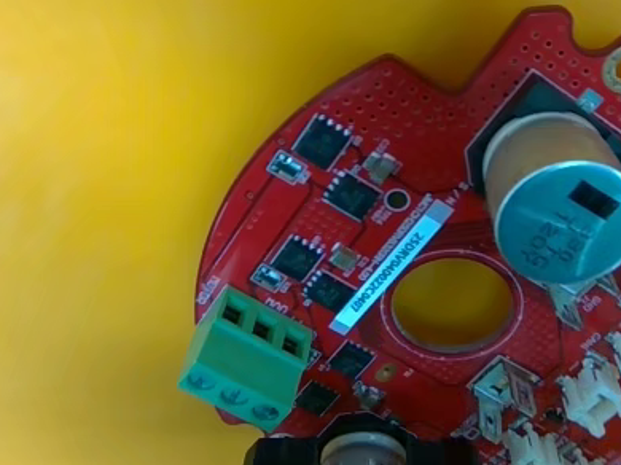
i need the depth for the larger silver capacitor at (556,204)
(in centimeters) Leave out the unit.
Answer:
6.5
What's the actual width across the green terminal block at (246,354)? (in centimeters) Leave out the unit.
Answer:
1.6
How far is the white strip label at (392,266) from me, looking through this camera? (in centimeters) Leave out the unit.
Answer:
9.3
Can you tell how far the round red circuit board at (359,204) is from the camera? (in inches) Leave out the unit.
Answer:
3.4
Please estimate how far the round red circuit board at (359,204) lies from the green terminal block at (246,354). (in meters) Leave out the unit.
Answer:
0.026
